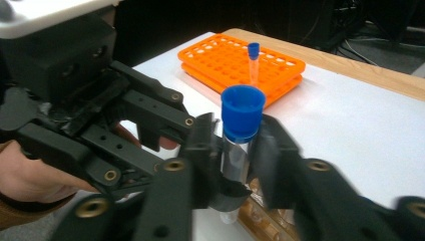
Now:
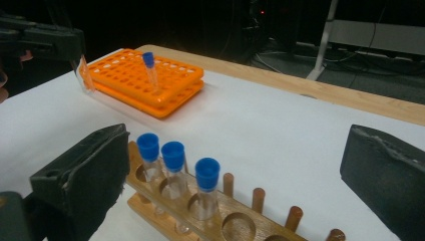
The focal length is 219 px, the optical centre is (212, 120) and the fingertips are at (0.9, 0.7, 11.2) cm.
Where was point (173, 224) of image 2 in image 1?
[272, 237]
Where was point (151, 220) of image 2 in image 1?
[248, 227]
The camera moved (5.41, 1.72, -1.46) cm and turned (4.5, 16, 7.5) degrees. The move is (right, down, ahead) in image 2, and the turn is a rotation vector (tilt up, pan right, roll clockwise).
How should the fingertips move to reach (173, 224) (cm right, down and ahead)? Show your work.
Same point in image 1: (272, 237)
Lens distortion: small
Corrected for the turn = (272, 237) rotated by (-4.5, -16, -7.5) degrees = (226, 249)
Disparity in x = 226 - 173 = 53 px
Pixels from centre = 226 - 212 = 14 px
Depth = (focal length × move right - pixels from centre × move ahead) / disparity = (219 × 5.41 - 14 × (-1.46)) / 53 = (1184.79 - (-20.44)) / 53 = 1205.23 / 53 = 22.7 cm
Right of the camera = (x - centre x) × depth / focal length = (173 - 212) × 22.7 / 219 = -4.0 cm
Down from the camera = (y - centre y) × depth / focal length = (224 - 120) × 22.7 / 219 = 10.8 cm
From the fingertips = (right, down, depth) - fingertips = (-4.0, 10.8, 22.7) - (0.9, 0.7, 11.2) = (-4.9, 10.1, 11.5) cm
Is that point where the fingertips would close? no
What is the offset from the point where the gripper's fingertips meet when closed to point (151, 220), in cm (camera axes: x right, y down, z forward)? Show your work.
Same point in image 1: (248, 227)
Lens distortion: small
Corrected for the turn = (248, 227) rotated by (-4.5, -16, -7.5) degrees = (202, 245)
Disparity in x = 202 - 151 = 51 px
Pixels from centre = 202 - 212 = -10 px
Depth = (focal length × move right - pixels from centre × move ahead) / disparity = (219 × 5.41 - (-10) × (-1.46)) / 51 = (1184.79 - 14.6) / 51 = 1170.19 / 51 = 22.9 cm
Right of the camera = (x - centre x) × depth / focal length = (151 - 212) × 22.9 / 219 = -6.4 cm
Down from the camera = (y - centre y) × depth / focal length = (220 - 120) × 22.9 / 219 = 10.5 cm
From the fingertips = (right, down, depth) - fingertips = (-6.4, 10.5, 22.9) - (0.9, 0.7, 11.2) = (-7.3, 9.8, 11.7) cm
Is that point where the fingertips would close? no
